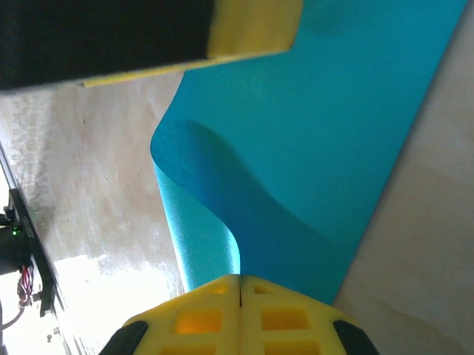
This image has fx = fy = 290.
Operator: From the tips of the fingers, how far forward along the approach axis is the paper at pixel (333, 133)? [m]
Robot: 0.017 m
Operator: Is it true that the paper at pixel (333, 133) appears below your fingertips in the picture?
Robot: no
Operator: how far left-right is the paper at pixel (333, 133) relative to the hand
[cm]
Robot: 2.9 cm right
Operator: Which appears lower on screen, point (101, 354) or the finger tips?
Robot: point (101, 354)
